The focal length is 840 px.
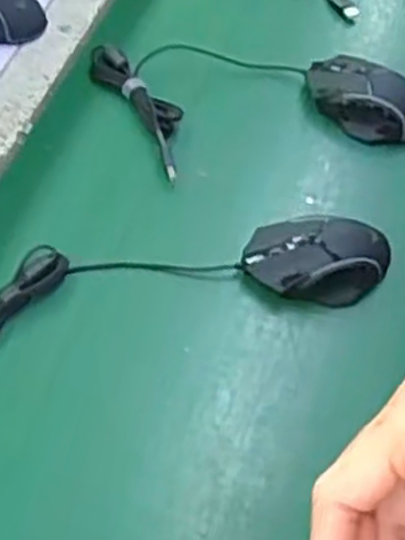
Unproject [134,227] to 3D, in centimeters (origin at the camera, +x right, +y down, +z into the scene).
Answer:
(-5.6, -3.5, 69.4)

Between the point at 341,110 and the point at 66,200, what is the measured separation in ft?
0.846

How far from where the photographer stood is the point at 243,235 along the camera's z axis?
695 mm

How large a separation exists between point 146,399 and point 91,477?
0.069 metres

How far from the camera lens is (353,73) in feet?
2.515

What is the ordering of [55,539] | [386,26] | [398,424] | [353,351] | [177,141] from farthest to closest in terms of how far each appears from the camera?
[386,26], [177,141], [353,351], [55,539], [398,424]

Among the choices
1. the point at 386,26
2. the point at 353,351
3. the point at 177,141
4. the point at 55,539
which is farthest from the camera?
the point at 386,26

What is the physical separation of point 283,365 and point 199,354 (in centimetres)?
6.4

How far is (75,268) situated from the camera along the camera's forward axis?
0.659 m

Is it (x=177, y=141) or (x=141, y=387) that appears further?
(x=177, y=141)

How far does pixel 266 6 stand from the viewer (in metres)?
0.837

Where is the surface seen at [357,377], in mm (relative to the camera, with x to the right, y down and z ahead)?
(116, 81, 631)

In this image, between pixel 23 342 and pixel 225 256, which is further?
pixel 225 256

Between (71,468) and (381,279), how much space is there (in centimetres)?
28.4

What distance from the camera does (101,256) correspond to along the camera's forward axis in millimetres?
674

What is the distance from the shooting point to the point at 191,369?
625 millimetres

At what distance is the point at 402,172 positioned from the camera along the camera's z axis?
2.492 feet

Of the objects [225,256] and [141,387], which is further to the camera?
[225,256]

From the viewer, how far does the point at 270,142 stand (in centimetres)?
75.7

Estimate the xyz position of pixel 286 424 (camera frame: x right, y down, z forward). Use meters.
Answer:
(0.061, 0.112, 0.606)

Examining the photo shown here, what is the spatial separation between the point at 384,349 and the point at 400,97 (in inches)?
9.43

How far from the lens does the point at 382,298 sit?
2.206ft

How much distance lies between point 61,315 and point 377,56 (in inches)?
15.45
